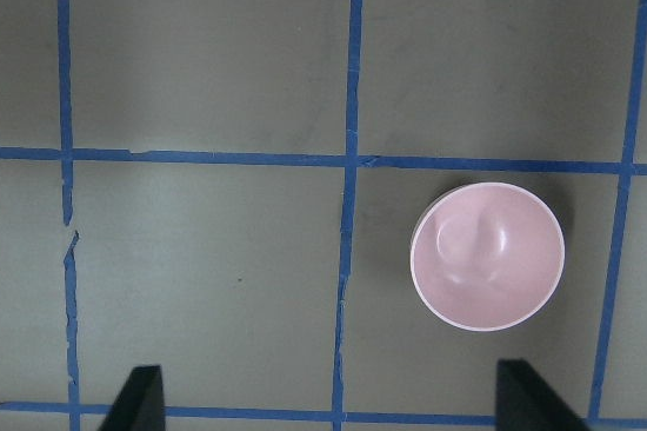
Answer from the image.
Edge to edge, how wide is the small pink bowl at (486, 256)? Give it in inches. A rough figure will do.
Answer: 5 inches
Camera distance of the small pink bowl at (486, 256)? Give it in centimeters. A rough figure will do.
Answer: 47 centimeters
